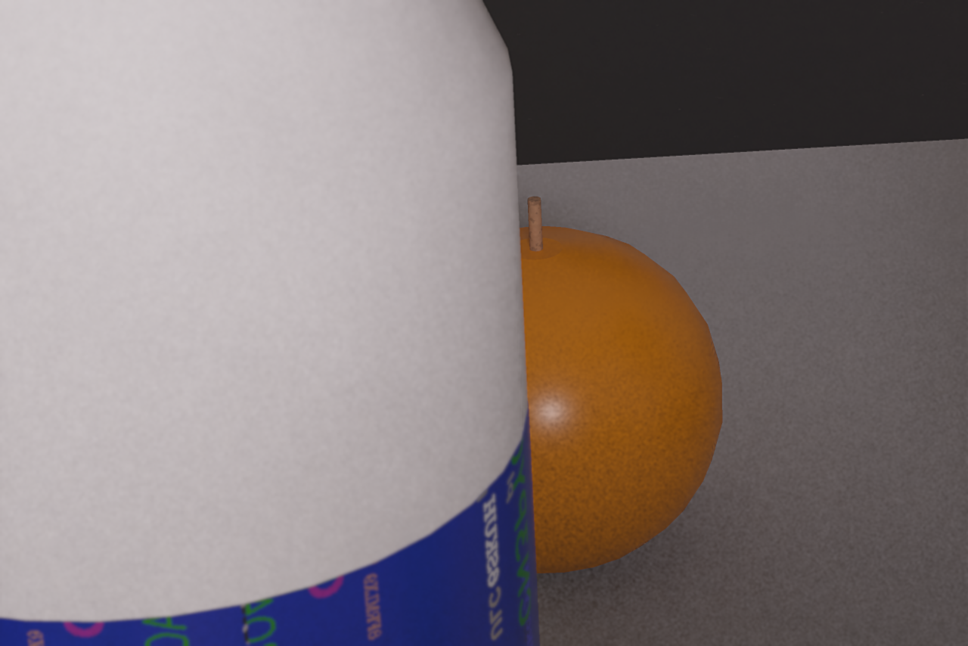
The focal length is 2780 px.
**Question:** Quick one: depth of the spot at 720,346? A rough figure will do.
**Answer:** around 0.62 m

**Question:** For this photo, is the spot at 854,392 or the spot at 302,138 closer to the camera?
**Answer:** the spot at 302,138

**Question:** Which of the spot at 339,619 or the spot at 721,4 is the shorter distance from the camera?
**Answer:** the spot at 339,619

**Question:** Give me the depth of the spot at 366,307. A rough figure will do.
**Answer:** around 0.24 m

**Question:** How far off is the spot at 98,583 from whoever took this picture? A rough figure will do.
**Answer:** around 0.25 m

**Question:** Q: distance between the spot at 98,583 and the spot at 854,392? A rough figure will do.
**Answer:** around 0.37 m

